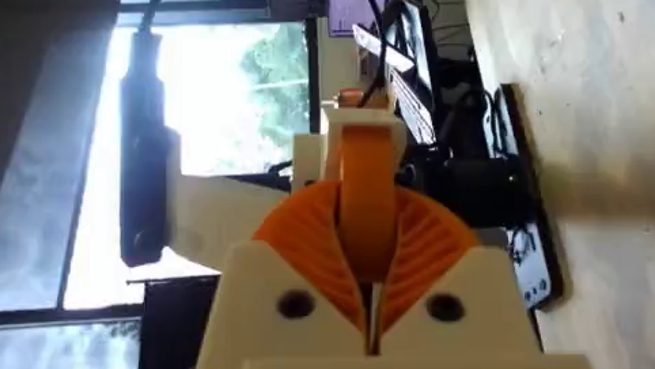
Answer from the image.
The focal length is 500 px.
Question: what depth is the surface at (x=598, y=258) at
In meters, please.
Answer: approx. 0.318 m

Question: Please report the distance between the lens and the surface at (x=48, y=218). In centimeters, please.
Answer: approx. 222.1 cm

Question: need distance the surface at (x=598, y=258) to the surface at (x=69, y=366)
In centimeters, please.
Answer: approx. 222.0 cm

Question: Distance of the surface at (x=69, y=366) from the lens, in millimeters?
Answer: approx. 2062 mm

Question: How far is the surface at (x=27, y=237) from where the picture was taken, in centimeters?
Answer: approx. 220.0 cm

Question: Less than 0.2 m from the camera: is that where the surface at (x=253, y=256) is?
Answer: yes

